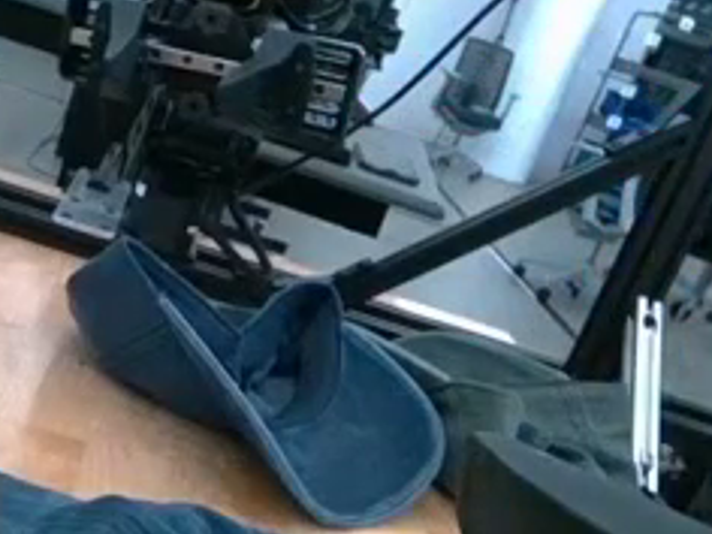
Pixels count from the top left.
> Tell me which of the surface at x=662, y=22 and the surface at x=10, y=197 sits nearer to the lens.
the surface at x=10, y=197
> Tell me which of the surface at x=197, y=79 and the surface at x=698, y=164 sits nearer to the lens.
the surface at x=197, y=79
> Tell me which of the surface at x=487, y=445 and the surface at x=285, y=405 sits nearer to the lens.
the surface at x=487, y=445
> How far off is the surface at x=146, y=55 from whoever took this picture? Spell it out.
fifty-nine centimetres
